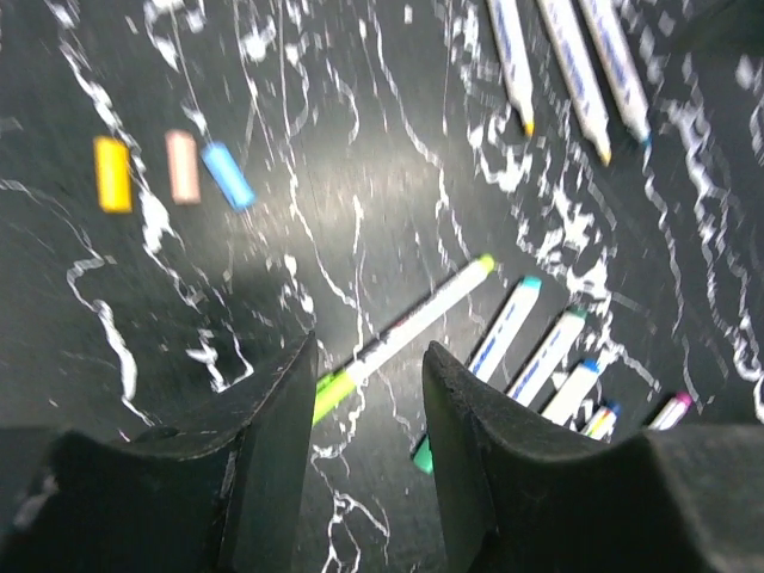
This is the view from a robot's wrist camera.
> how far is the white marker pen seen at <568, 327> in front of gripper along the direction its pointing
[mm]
~77 mm
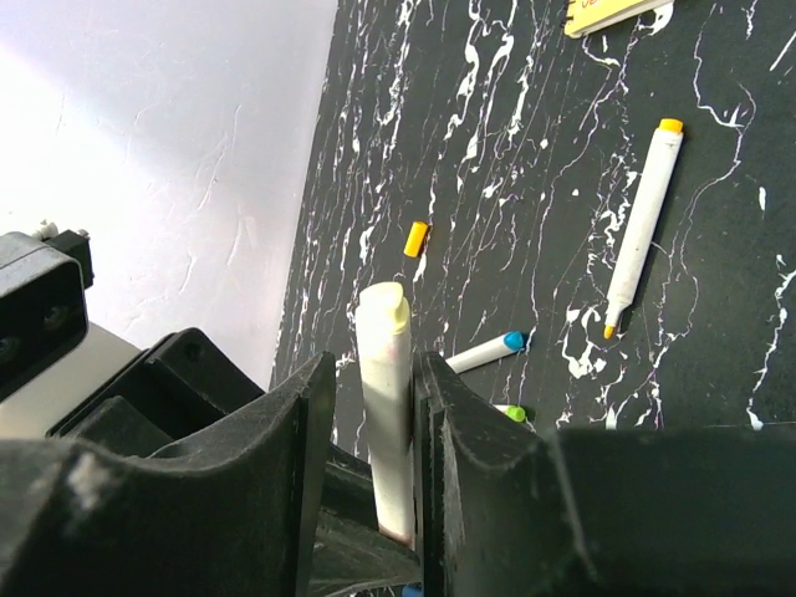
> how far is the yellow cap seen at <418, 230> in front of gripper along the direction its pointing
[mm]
~240 mm
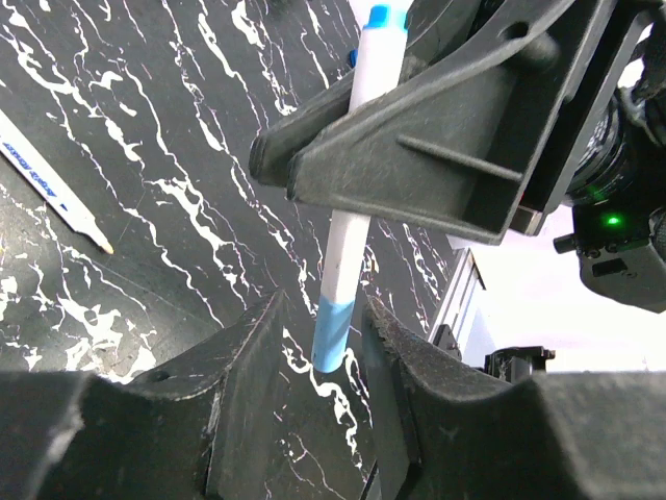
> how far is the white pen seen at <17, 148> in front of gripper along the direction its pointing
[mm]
~87 mm
